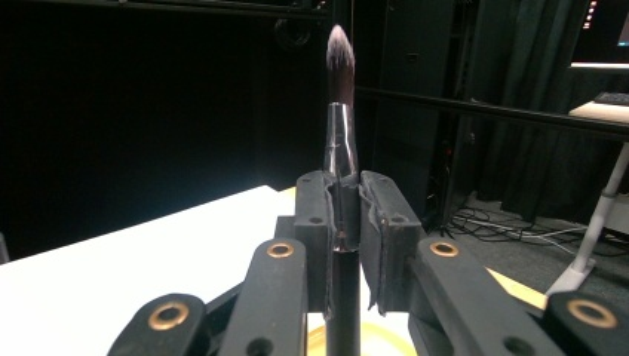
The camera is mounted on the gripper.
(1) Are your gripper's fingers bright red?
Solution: No, they're black.
(2) Could you estimate how far the slim makeup brush at pixel x=338, y=141 is from the camera?
Solution: Estimated at 0.4 feet.
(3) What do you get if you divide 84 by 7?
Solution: Dividing 84 by 7 gives 12.
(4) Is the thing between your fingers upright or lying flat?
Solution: Upright.
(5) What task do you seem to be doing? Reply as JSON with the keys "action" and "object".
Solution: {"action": "gripping", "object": "makeup brush"}
